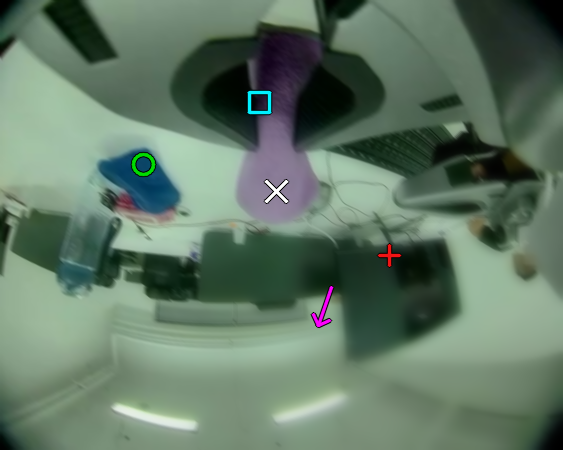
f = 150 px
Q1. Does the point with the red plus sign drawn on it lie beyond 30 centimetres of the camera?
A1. yes

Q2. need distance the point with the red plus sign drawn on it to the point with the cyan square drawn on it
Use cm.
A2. 59.7 centimetres

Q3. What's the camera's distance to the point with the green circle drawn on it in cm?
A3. 18.7 centimetres

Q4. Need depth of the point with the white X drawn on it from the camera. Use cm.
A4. 11.7 centimetres

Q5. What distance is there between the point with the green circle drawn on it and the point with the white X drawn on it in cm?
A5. 24.7 centimetres

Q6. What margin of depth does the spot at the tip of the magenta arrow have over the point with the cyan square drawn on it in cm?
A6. 313.3 centimetres

